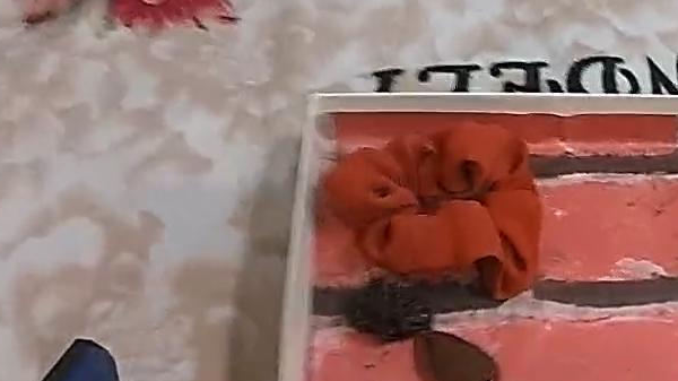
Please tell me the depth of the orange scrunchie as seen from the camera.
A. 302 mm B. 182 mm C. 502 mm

A. 302 mm

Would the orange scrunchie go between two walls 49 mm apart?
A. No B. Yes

A. No

